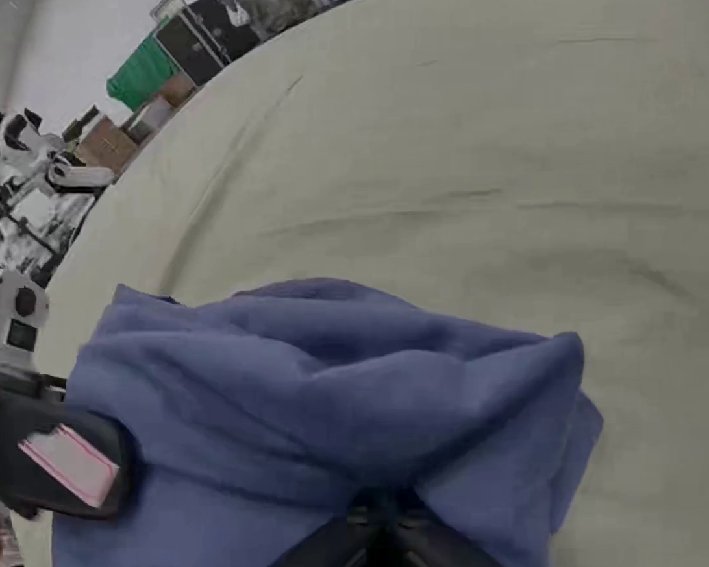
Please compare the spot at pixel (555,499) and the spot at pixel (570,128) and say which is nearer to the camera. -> The spot at pixel (555,499)
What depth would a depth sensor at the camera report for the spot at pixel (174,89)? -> 6455 millimetres
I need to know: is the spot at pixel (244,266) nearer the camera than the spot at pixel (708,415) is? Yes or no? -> No
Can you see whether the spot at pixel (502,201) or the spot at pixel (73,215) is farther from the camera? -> The spot at pixel (73,215)
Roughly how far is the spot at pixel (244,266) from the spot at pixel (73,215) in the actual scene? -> 3561 millimetres
